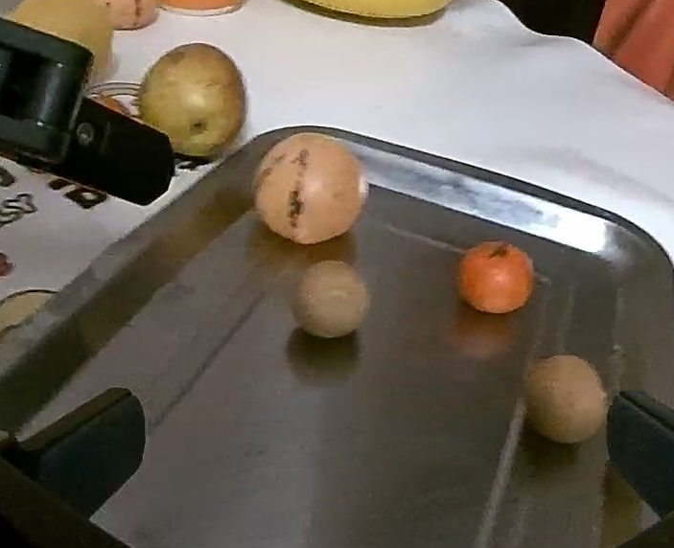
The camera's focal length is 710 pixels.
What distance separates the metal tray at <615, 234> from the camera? 12.3 in
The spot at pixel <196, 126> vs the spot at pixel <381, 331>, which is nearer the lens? the spot at pixel <381, 331>
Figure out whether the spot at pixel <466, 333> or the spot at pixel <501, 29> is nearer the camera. the spot at pixel <466, 333>
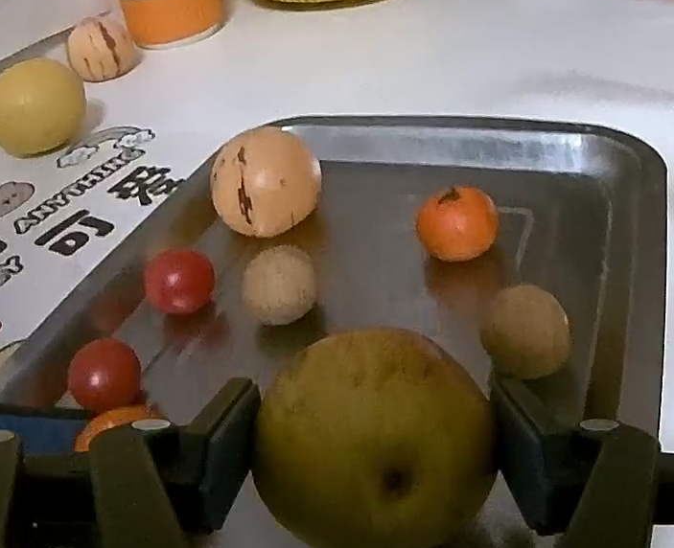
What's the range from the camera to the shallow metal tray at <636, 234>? 9.2 in
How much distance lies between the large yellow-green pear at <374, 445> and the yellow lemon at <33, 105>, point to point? 12.8 in
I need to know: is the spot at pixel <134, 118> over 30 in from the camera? no
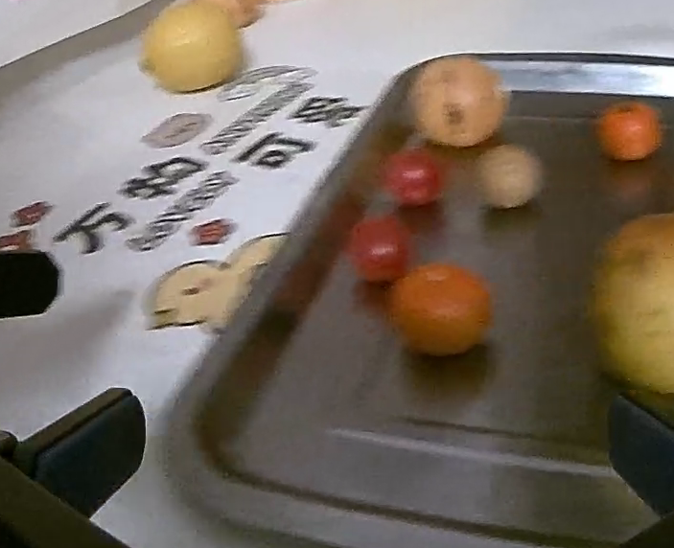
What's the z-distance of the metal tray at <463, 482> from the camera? 7.7 in
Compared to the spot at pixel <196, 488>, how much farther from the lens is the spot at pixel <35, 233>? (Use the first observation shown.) 2.9 in
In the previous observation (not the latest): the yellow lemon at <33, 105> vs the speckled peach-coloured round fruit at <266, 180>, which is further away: the yellow lemon
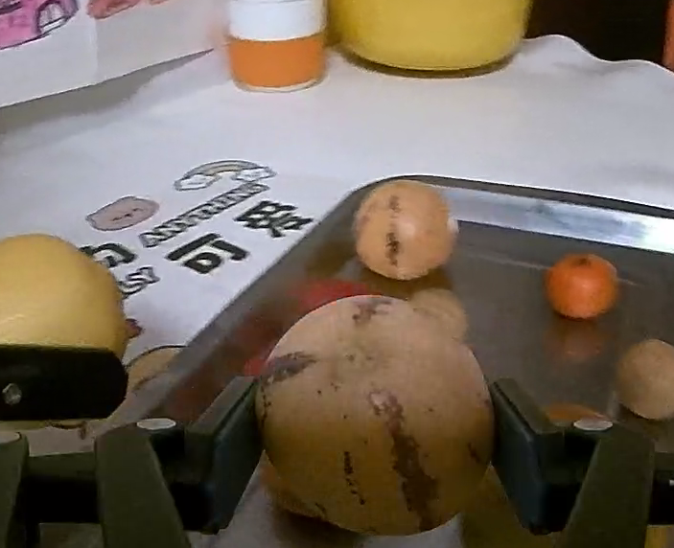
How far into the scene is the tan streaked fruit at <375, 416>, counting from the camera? 4.6 in
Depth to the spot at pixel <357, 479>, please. 4.6 in
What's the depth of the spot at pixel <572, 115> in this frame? 19.9 in
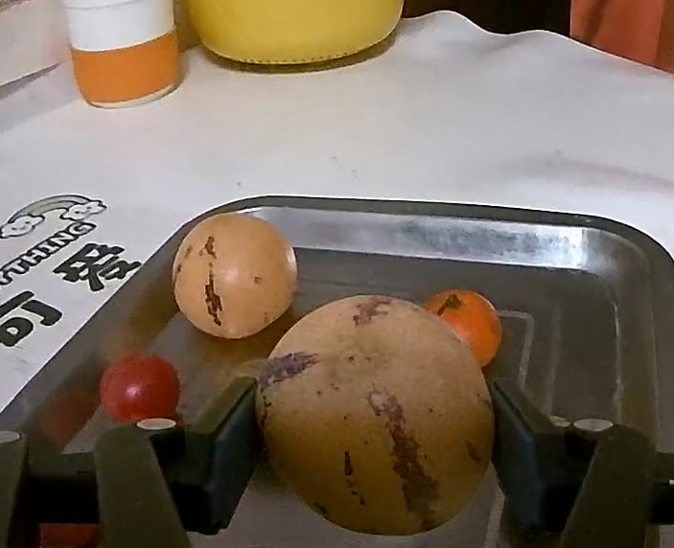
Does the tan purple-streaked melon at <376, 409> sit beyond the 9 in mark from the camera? no
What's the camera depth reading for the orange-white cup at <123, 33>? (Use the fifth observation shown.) 17.7 in
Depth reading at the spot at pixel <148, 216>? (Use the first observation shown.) 11.5 in
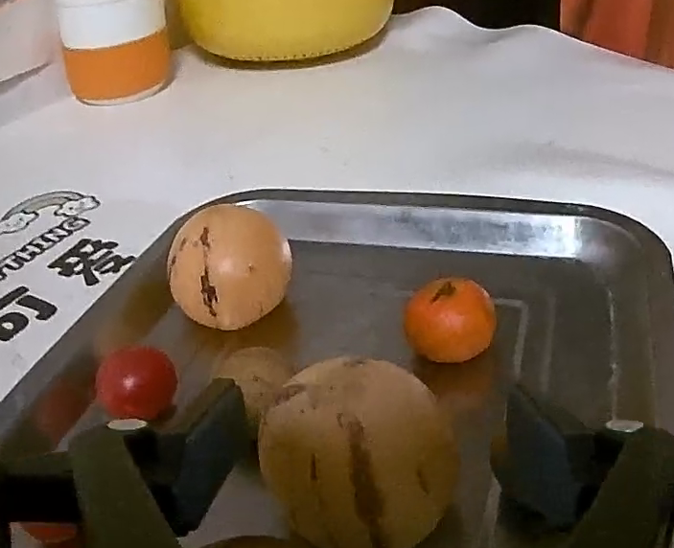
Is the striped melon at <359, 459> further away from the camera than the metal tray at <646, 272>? no
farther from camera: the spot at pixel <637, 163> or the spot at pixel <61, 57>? the spot at pixel <61, 57>
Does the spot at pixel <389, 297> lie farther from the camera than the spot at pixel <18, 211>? no
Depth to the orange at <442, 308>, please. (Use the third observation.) 8.8 in
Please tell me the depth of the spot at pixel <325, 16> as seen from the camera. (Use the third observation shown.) 20.1 in
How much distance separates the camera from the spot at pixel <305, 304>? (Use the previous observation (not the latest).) 10.7 in
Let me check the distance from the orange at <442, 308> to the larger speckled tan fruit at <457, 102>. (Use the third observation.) 5.2 in
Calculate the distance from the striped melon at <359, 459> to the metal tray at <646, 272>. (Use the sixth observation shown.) 5.6 in
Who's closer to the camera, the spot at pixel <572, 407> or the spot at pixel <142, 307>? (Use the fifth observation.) the spot at pixel <572, 407>
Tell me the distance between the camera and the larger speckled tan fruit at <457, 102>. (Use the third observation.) 12.6 in
